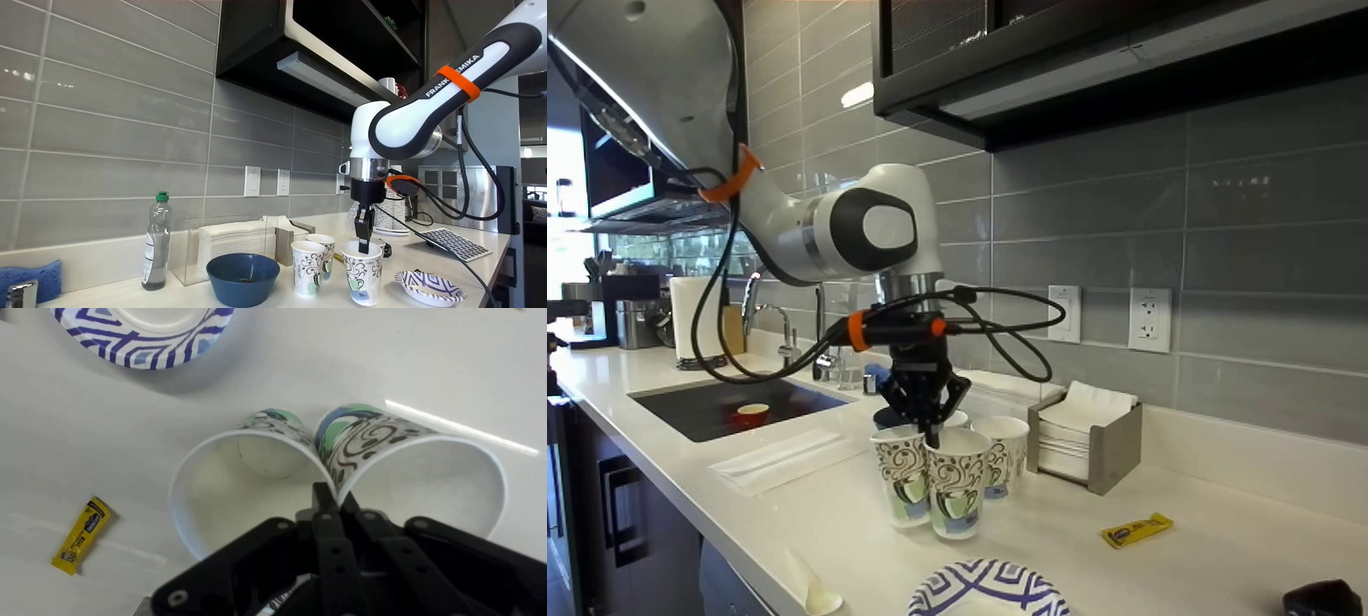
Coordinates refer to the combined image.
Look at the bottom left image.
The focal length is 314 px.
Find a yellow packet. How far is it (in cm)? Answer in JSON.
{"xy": [80, 536], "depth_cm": 33.0}
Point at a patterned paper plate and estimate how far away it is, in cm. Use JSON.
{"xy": [171, 348], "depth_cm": 22.8}
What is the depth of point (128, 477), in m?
0.308
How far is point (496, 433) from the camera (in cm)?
26.1
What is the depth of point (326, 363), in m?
0.252
